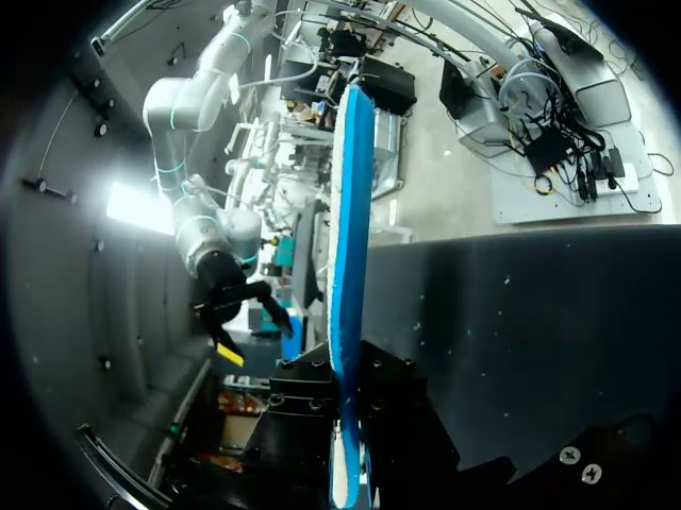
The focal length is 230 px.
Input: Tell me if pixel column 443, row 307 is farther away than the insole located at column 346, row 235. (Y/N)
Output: Y
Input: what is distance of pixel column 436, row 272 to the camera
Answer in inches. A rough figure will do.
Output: 10 in
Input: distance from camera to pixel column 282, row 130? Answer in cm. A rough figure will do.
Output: 178 cm
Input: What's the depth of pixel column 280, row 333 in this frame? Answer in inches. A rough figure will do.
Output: 77 in
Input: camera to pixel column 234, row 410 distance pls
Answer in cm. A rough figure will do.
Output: 315 cm
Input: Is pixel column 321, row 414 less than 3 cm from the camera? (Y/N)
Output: N
